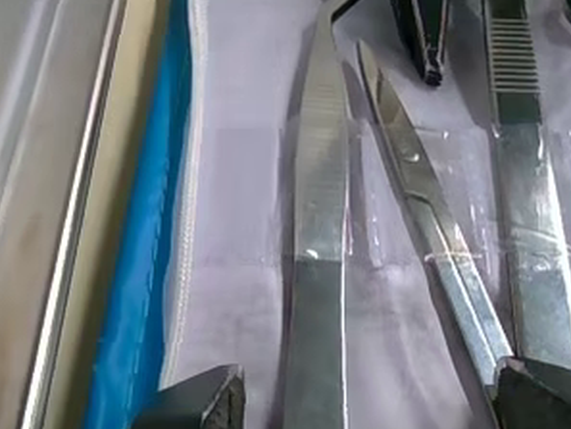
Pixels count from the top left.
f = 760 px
the point at (343, 362) range from camera: 0.107 m
proximity winner the point at (179, 95) vs the point at (275, 379): the point at (275, 379)
depth at the point at (458, 233): 0.124 m
the point at (135, 243) distance from lens: 0.123 m
